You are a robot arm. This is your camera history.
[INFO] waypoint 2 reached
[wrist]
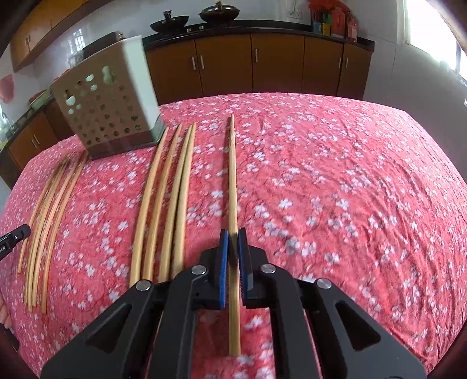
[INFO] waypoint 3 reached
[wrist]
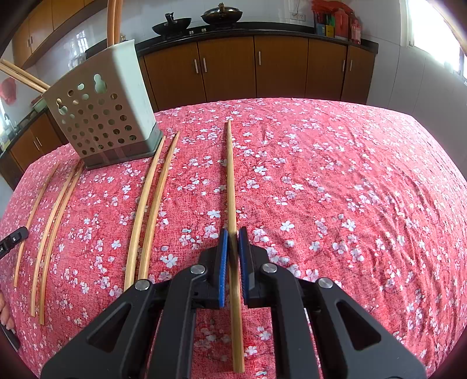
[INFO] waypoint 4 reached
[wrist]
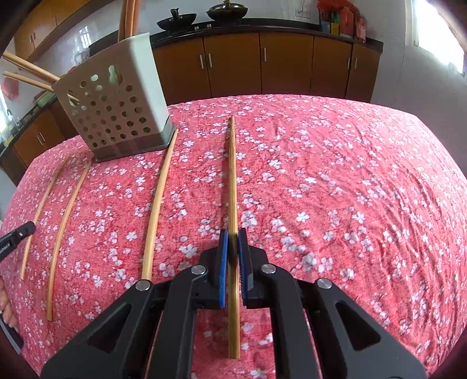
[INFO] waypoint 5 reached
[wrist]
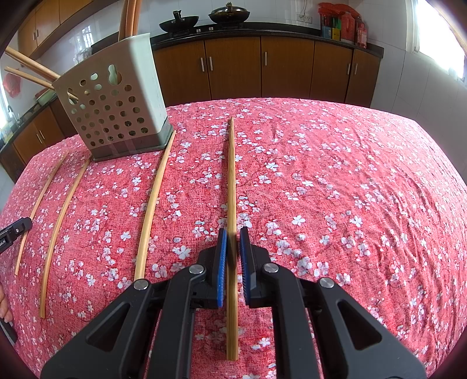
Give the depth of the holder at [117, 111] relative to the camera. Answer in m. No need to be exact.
Close to 0.16 m.

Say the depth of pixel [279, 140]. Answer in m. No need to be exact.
0.21 m or so.

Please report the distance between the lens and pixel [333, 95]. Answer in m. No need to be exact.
1.24 m, roughly.

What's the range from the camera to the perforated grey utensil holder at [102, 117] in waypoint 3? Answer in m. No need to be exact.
I'd estimate 0.15 m.

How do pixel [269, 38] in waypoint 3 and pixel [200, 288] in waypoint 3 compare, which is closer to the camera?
Pixel [200, 288] in waypoint 3 is nearer the lens.

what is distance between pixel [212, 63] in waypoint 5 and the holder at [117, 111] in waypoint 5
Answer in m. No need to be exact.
Estimated: 1.16 m.

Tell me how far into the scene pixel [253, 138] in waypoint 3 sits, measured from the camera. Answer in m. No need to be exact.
The depth is 0.21 m.

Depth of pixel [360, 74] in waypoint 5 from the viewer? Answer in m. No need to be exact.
That's 1.04 m.

